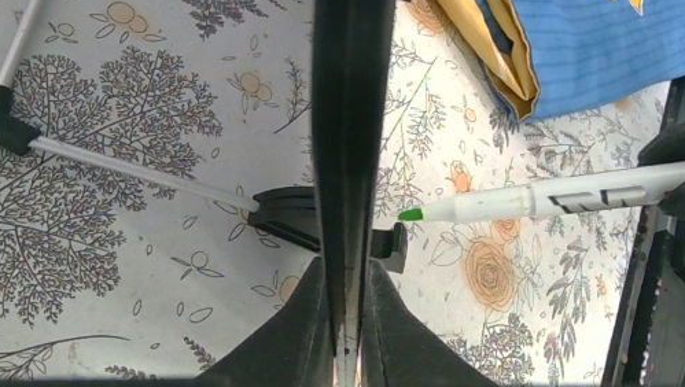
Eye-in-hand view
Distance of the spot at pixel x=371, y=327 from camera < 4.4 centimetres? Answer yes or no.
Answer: No.
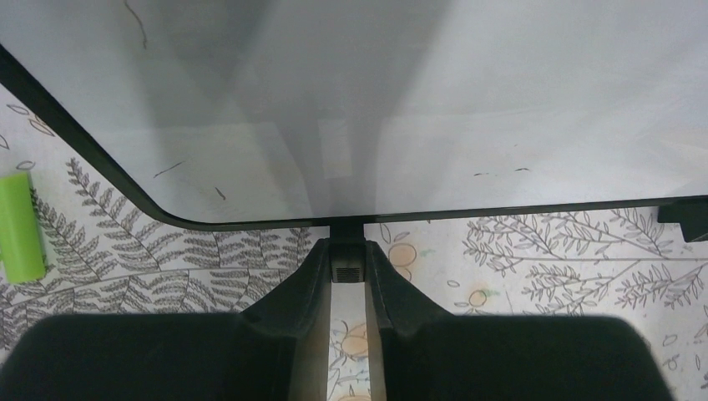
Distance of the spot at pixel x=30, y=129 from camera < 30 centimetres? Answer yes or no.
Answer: Yes.
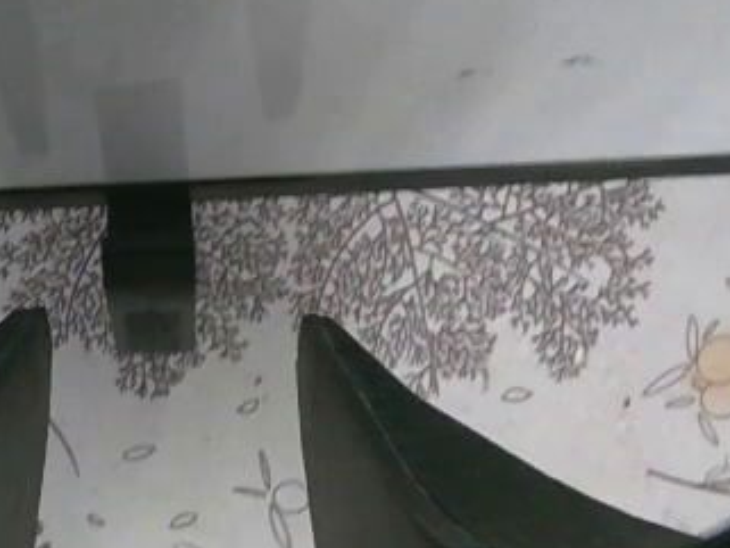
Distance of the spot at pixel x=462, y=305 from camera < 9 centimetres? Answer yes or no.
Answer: No.
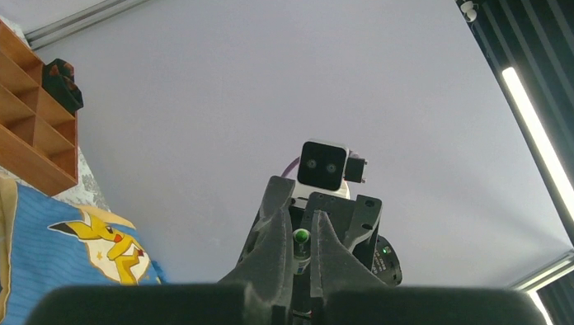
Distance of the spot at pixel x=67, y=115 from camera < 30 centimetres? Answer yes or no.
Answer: No.
